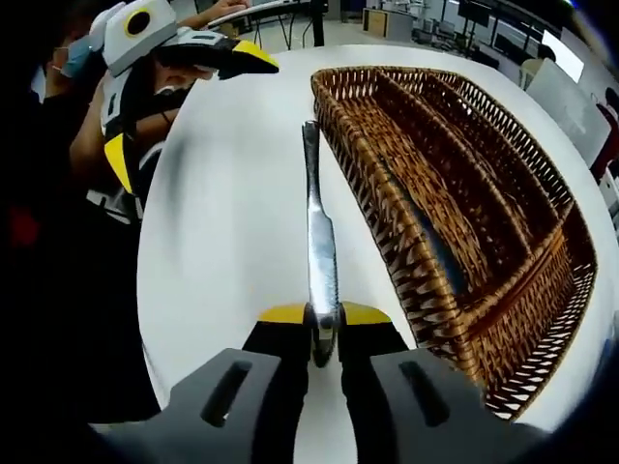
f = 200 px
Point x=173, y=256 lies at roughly 14.3 cm from the camera.
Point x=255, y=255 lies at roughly 14.2 cm from the camera.
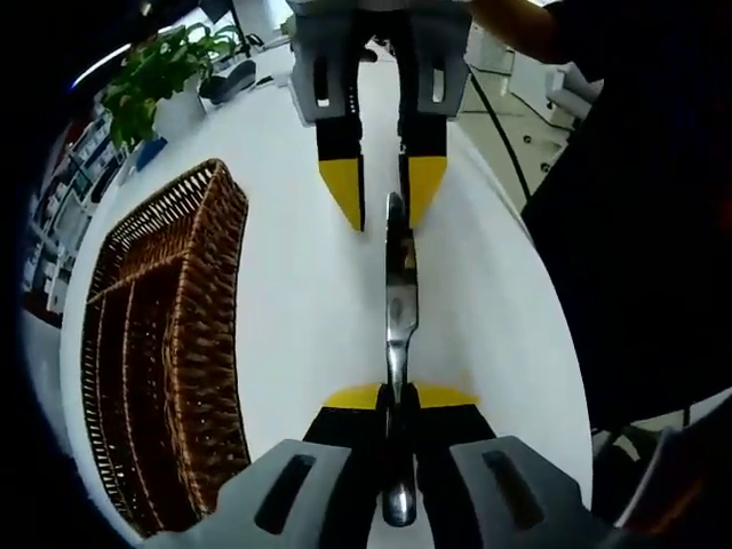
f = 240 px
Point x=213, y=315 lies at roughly 12.0 cm from the camera.
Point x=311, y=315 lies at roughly 14.2 cm from the camera.
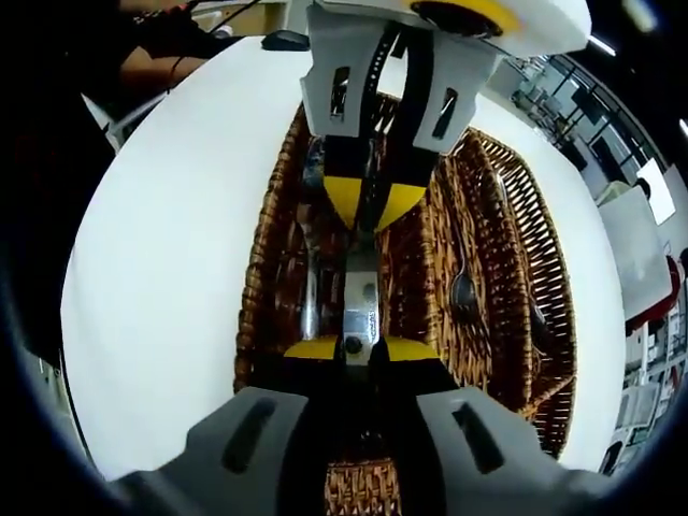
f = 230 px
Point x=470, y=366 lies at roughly 13.3 cm from the camera.
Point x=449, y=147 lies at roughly 10.3 cm from the camera.
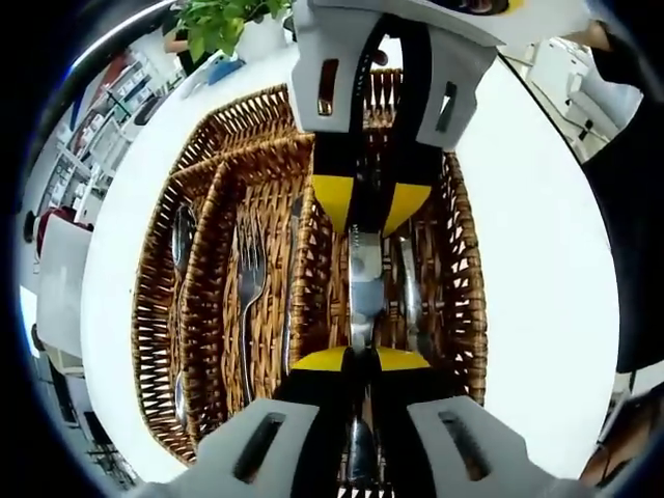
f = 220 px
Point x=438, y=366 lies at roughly 11.4 cm from the camera.
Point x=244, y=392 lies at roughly 12.6 cm from the camera.
